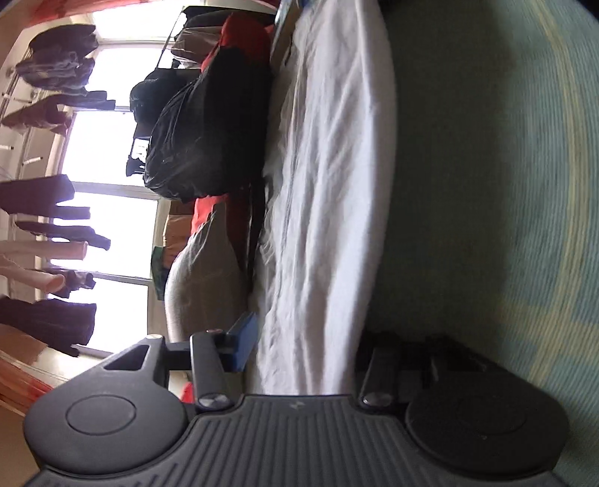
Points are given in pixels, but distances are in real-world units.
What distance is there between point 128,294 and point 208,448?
264.4 centimetres

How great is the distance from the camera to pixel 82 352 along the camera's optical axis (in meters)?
2.006

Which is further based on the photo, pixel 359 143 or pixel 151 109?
pixel 151 109

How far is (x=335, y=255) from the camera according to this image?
0.482ft

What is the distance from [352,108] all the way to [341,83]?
0.029m

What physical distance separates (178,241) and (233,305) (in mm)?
1293

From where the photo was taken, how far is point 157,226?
218.8 cm

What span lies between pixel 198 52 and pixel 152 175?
152.0cm

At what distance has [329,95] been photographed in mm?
170

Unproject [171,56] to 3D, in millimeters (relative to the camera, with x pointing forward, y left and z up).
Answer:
(1600, 973, 1521)

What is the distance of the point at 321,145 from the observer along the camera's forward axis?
0.178 meters

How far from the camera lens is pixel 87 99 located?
1483 mm

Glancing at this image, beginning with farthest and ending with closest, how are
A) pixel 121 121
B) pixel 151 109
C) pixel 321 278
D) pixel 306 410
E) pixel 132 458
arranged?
1. pixel 121 121
2. pixel 151 109
3. pixel 321 278
4. pixel 306 410
5. pixel 132 458

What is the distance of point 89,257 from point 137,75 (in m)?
1.804

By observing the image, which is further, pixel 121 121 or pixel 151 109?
pixel 121 121

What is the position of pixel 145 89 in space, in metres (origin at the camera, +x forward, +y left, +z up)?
(1.326, 0.943, 1.013)

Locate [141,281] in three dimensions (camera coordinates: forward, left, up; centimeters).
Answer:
(219.3, 137.9, -25.0)

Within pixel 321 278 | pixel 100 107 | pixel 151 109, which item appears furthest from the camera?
pixel 100 107

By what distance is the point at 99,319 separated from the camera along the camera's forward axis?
82.53 inches

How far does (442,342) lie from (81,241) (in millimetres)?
2038

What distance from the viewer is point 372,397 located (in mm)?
61

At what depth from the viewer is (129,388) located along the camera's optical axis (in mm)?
57

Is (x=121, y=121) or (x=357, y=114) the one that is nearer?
(x=357, y=114)
